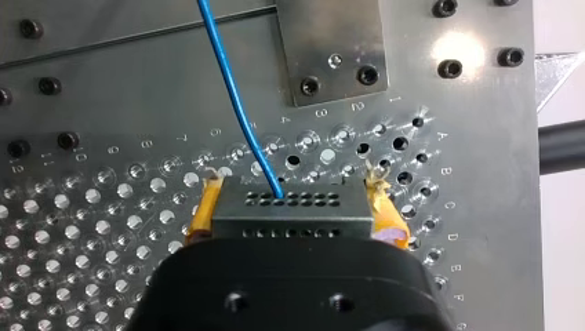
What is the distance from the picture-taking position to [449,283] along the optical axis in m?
0.270

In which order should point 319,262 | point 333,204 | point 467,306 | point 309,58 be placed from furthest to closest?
point 467,306, point 309,58, point 333,204, point 319,262

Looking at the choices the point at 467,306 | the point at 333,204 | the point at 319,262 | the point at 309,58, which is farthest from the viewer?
the point at 467,306

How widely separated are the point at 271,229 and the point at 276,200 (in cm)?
1.0

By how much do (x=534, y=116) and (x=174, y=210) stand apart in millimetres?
215

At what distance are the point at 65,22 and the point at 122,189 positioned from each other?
9.6 cm

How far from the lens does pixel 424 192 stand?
0.256 m

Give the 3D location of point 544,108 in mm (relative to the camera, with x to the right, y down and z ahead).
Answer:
(154, -42, 257)

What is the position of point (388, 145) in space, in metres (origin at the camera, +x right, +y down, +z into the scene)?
(0.055, -0.019, 0.244)

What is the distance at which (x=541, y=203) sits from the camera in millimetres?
278

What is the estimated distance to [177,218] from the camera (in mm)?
249

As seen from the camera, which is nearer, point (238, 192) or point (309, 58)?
point (238, 192)

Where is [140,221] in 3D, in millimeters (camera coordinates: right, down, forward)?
(-93, 27, 250)

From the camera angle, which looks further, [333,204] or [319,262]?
[333,204]

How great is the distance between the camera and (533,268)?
26.3 centimetres

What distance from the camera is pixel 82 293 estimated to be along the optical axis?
0.264m

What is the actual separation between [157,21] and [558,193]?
270mm

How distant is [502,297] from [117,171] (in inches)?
9.96

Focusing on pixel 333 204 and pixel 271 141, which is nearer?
pixel 333 204

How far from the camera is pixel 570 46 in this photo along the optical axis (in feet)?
0.817

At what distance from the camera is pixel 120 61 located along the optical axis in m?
0.229

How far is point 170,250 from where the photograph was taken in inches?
10.07

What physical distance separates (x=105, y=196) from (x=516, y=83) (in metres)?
0.245
